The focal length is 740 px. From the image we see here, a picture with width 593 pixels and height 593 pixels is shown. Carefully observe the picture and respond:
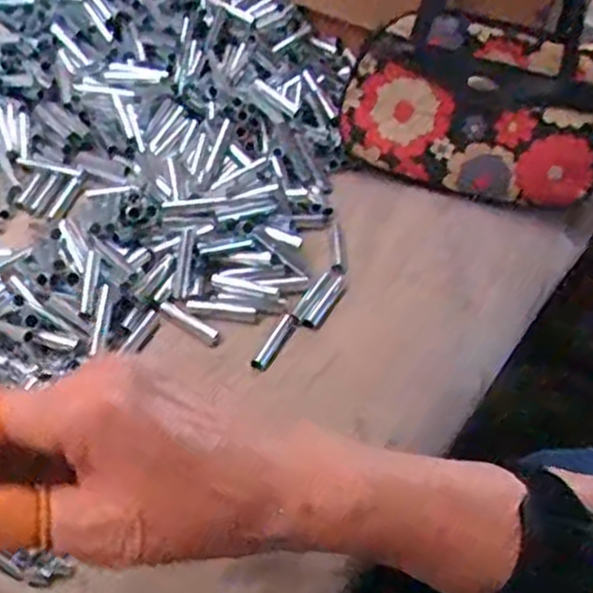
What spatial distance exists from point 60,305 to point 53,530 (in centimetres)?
23.3

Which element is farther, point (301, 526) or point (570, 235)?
point (570, 235)

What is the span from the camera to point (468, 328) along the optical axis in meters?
0.49

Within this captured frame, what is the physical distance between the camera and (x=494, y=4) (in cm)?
56.4

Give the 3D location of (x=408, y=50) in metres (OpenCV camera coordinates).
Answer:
(0.077, -0.170, 0.544)

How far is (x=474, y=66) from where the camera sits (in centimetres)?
53.4

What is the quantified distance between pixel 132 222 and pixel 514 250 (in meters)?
0.27

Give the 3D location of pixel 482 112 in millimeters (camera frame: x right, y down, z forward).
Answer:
(128, -126, 540)

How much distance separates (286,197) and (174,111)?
0.12m

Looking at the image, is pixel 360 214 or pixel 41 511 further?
pixel 360 214

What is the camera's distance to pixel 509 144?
54.4 centimetres

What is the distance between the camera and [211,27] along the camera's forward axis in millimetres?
631

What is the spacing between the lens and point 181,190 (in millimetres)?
513

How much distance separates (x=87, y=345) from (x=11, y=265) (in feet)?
0.29

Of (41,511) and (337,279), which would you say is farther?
(337,279)

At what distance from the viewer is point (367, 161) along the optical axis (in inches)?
22.59

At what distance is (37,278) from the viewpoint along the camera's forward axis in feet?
1.52

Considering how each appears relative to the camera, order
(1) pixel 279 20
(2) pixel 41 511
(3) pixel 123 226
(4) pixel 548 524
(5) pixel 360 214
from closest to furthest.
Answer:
1. (2) pixel 41 511
2. (4) pixel 548 524
3. (3) pixel 123 226
4. (5) pixel 360 214
5. (1) pixel 279 20

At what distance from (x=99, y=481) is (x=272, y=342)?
226mm

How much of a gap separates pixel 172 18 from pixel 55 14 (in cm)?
10.0

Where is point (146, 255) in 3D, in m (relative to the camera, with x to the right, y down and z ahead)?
(-0.099, -0.027, 0.490)

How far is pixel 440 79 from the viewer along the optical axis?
542 mm

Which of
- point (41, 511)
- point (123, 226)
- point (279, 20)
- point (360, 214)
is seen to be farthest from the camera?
point (279, 20)
